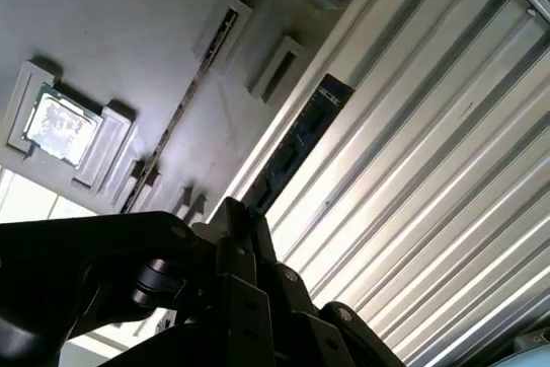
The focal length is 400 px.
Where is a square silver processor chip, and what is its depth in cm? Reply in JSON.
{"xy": [62, 128], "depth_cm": 23.1}
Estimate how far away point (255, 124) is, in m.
0.244
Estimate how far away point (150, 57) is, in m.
0.223
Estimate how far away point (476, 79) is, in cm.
23.9
